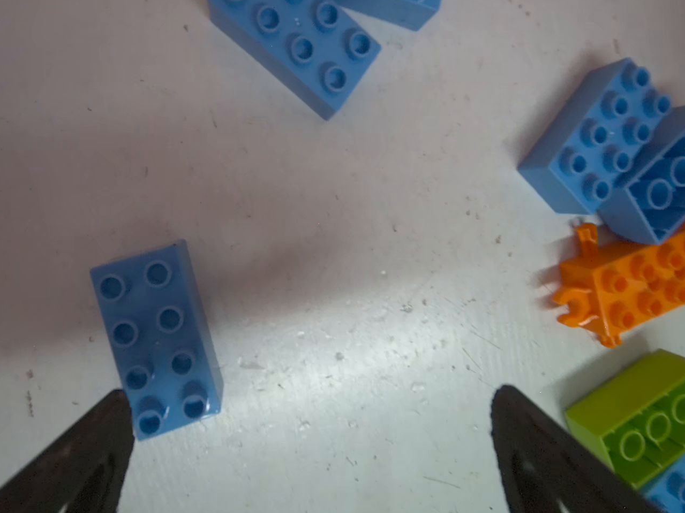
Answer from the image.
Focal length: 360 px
### If a robot wrongly reported which side of the pronged orange lego at 629,282 the blue lego at 272,10 is on, what did it report, right or left?
Right.

### If a vertical crop line were drawn between the pronged orange lego at 629,282 and the blue brick at 147,296, which side, right or left, should you keep to retain the pronged orange lego at 629,282?
Right.

### Suppose the camera faces due south. Is the blue lego at 272,10 on the west or east side of the blue brick at 147,296?
West.

